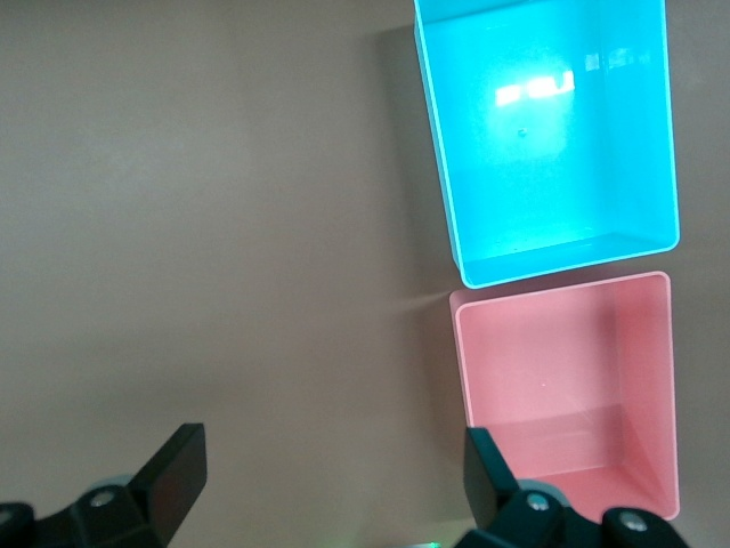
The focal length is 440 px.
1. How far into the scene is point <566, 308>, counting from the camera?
It's about 58.6 cm away.
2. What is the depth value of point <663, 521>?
Maybe 9.6 cm.
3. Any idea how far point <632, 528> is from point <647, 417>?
I'd say 58.0 cm.
